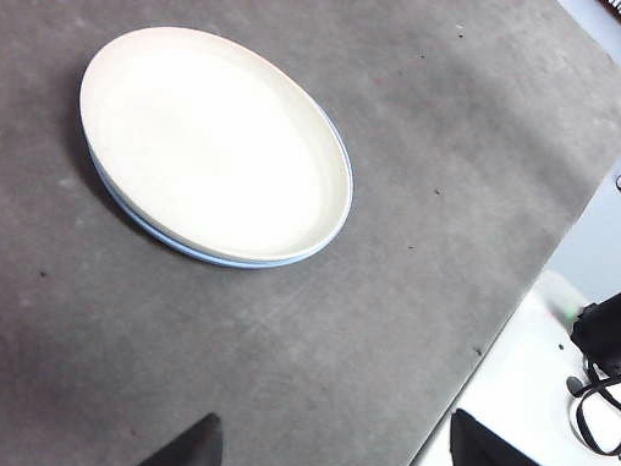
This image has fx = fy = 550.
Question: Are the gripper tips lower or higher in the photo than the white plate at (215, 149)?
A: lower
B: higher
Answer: A

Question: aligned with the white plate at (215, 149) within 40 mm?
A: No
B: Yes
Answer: A

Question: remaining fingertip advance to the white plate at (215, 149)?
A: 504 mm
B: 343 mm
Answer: B

